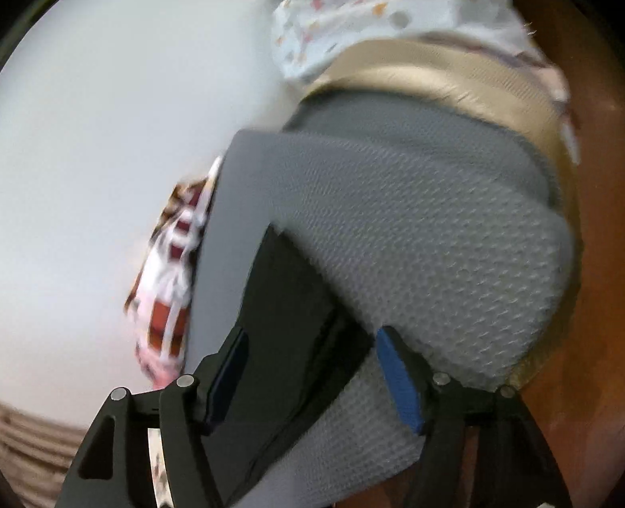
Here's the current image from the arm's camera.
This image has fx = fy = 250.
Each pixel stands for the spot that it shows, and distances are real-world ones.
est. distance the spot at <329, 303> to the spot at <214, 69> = 67.1 cm
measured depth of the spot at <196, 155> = 53.5 cm
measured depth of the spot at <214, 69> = 47.3 cm
